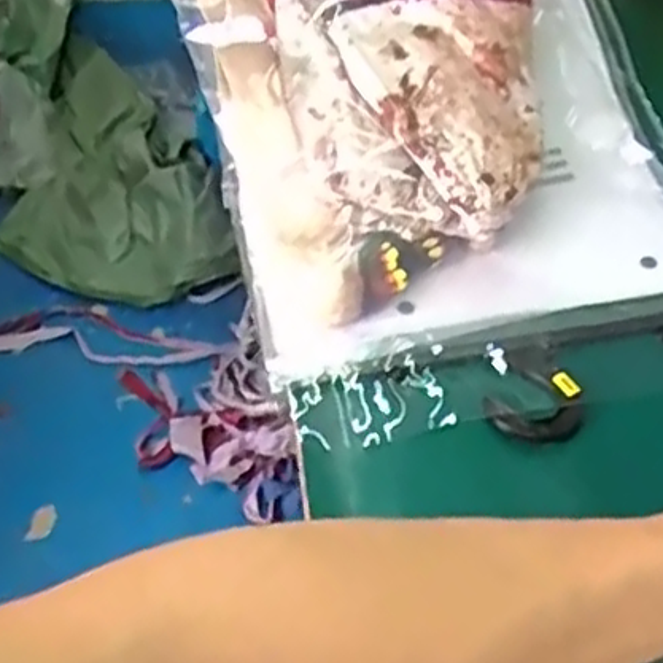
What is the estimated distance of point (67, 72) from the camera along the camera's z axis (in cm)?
177.5

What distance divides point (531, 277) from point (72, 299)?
3.859ft

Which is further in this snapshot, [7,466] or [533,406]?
[7,466]

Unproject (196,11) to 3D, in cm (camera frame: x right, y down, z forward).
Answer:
(-9.3, -21.9, 64.0)

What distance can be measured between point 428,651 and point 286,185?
38.5cm

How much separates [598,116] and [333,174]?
0.22m

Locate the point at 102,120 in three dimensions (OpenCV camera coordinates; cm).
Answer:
(-42.2, -38.9, 173.0)

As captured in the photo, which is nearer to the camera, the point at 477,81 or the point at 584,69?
the point at 477,81

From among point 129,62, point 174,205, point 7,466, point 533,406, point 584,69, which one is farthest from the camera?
point 129,62

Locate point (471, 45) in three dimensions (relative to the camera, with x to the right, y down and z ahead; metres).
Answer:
(0.094, -0.191, 0.627)

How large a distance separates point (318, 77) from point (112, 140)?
123.6 centimetres

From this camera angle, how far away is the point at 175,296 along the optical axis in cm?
155.1

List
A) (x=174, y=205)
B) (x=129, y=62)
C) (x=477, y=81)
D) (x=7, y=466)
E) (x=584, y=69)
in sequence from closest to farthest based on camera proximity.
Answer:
(x=477, y=81) → (x=584, y=69) → (x=7, y=466) → (x=174, y=205) → (x=129, y=62)

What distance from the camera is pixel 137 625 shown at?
23.8 centimetres

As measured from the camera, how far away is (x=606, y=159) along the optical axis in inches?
26.20

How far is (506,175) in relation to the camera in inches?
23.14

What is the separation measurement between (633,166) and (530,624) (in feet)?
1.47

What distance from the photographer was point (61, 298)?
5.394 feet

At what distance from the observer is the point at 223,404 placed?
142.6cm

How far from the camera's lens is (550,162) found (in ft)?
2.17

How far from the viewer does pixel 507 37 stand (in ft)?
2.09

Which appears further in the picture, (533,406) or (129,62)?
(129,62)

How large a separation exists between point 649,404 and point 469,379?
0.334ft
